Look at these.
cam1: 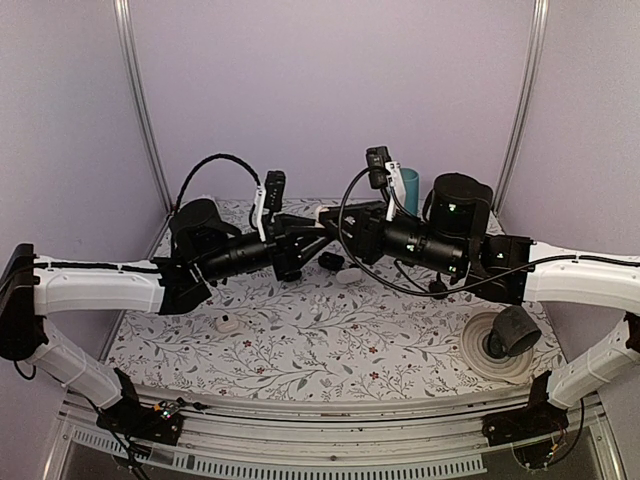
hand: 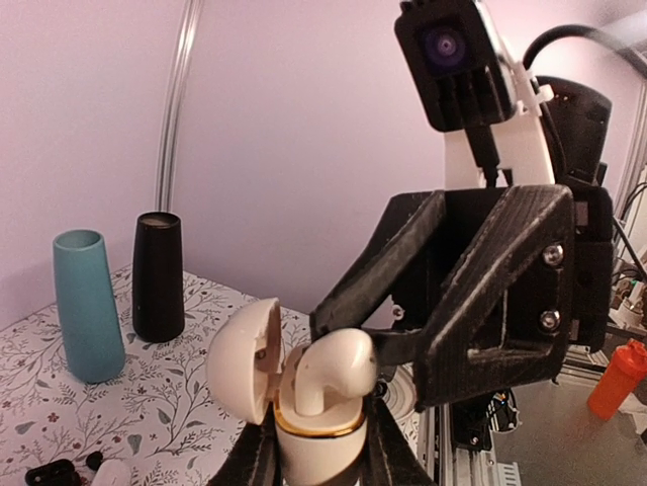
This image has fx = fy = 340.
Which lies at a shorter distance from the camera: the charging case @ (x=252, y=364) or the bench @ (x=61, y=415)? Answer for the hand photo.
The charging case
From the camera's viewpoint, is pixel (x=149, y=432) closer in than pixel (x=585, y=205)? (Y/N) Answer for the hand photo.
N
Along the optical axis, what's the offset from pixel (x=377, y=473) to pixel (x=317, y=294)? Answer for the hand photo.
713mm
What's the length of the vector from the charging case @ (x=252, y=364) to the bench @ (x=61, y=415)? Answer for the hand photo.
478mm
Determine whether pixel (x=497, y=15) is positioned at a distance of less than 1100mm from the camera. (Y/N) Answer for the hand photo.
Y
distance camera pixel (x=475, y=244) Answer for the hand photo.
84mm
